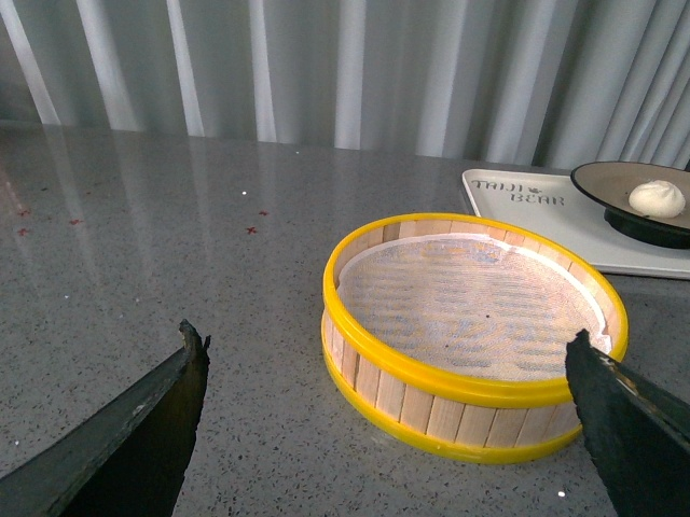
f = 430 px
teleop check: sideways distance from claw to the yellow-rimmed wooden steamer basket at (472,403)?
Best guess: 6.2 centimetres right.

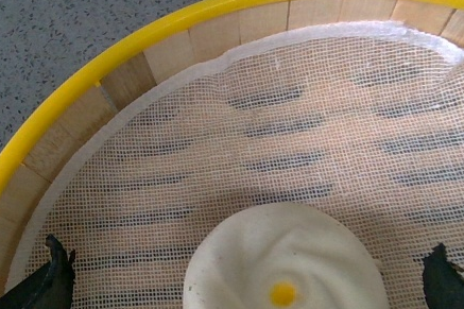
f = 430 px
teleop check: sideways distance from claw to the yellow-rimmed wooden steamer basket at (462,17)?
Best guess: 7.1 centimetres right.

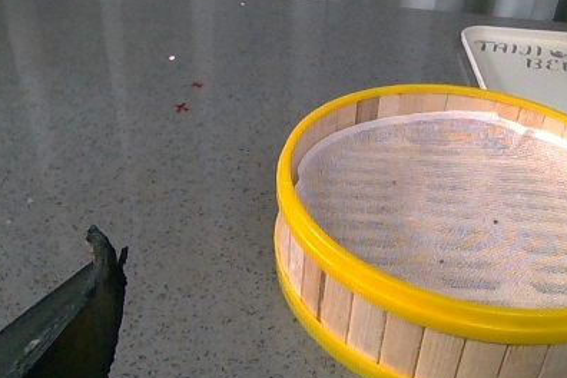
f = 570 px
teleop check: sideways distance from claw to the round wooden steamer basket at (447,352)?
Best guess: 5.3 centimetres right.

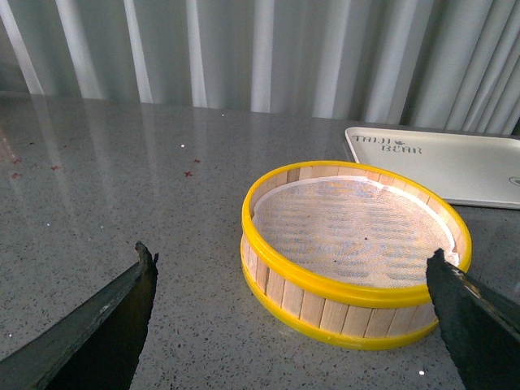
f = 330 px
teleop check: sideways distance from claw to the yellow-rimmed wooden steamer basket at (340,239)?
Best guess: 7.8 centimetres right.

